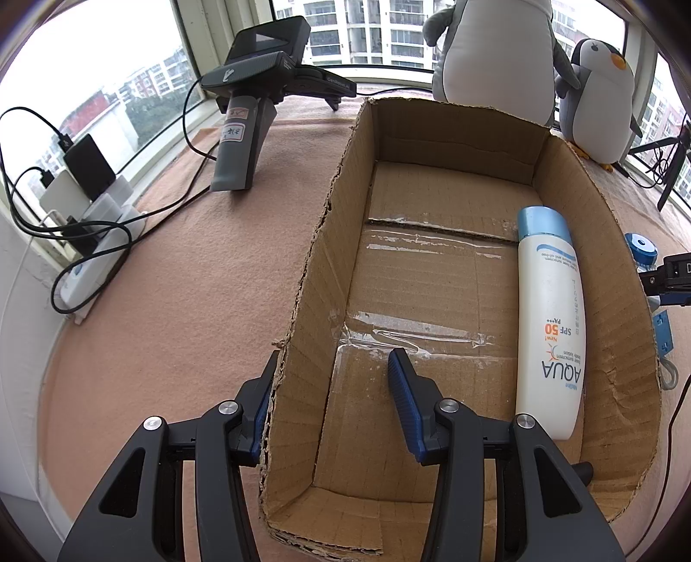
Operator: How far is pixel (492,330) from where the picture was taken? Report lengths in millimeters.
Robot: 130 millimeters
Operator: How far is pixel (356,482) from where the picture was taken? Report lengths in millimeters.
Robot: 99 millimeters
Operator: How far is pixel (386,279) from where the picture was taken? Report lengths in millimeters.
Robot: 153 millimeters
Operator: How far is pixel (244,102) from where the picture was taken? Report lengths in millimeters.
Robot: 181 millimeters
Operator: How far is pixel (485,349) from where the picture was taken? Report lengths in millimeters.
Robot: 124 millimeters
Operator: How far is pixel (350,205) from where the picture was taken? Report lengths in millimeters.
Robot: 138 millimeters
